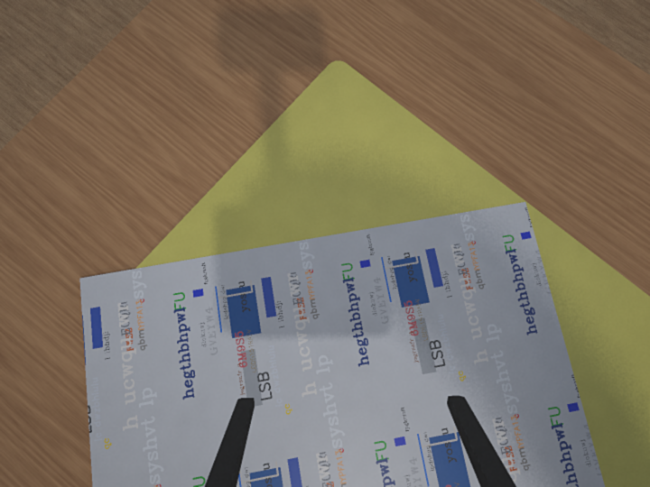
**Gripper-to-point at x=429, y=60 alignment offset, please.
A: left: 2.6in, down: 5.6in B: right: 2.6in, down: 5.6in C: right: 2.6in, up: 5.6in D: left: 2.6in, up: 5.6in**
C

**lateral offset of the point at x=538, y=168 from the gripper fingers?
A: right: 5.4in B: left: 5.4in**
A

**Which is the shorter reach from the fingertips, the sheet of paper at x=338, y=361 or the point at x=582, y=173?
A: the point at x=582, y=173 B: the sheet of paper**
B

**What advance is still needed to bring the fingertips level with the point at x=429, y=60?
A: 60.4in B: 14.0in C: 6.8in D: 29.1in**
C

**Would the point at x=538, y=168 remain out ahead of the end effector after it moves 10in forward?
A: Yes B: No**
B

